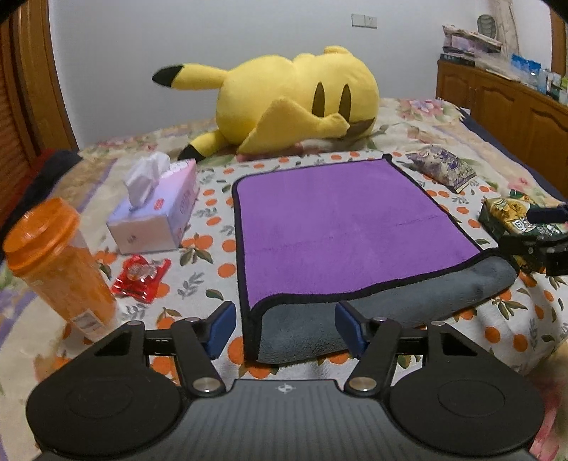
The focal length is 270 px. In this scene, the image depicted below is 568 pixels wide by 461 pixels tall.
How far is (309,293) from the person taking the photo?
0.248 m

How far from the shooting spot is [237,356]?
205 mm

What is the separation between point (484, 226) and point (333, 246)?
9.49 inches

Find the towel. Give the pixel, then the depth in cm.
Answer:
[340,227], 32.0 cm

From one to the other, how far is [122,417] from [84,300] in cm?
19.9

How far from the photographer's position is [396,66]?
4.455 feet

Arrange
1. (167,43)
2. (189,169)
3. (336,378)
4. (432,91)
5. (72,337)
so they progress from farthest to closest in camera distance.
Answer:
(432,91) > (167,43) > (189,169) > (72,337) > (336,378)

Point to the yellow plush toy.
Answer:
(294, 103)

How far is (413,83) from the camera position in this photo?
4.723 feet

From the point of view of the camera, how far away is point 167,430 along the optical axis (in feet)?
0.134

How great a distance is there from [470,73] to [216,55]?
155.0 centimetres

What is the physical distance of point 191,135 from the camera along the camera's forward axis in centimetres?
71.3

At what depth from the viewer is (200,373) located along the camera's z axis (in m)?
0.064

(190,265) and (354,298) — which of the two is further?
(190,265)

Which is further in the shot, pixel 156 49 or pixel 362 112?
pixel 156 49

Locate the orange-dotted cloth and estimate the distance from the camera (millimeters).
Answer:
[213,219], 355 millimeters

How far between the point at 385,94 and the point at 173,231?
5.792ft

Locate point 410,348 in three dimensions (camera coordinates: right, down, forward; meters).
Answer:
(0.048, 0.040, 0.090)

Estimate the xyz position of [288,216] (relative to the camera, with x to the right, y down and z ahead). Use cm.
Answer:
(0.1, -3.8, 34.2)

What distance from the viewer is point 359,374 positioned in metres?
0.065

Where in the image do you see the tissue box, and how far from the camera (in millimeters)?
(155,215), 276 millimeters
